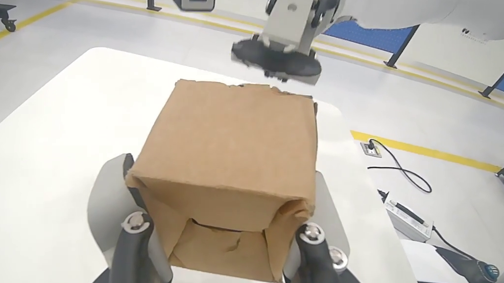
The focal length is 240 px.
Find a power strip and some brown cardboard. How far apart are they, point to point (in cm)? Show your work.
Power strip: at (406, 222), depth: about 108.5 cm
Brown cardboard: at (223, 169), depth: about 8.8 cm
Gap in the image plane: about 89.4 cm
Depth gap = 108.5 - 8.8 = 99.7 cm
Distance = sqrt(gap in the image plane^2 + depth gap^2) = sqrt(89.4^2 + 99.7^2) = 133.9 cm
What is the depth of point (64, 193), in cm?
27.1
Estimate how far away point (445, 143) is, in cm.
178.7
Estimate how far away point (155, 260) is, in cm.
8.8
